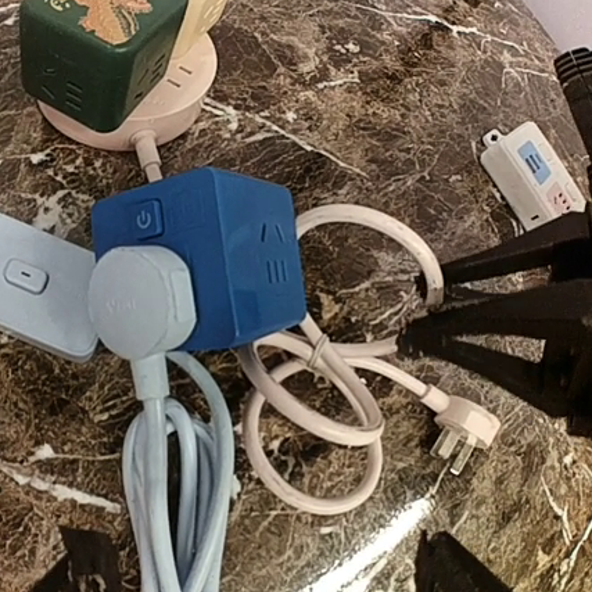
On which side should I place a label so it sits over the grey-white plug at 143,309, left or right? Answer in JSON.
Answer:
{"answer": "left"}
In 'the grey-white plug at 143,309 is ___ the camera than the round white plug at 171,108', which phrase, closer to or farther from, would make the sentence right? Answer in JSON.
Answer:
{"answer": "closer to"}
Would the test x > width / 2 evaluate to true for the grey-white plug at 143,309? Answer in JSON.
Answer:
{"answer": "no"}
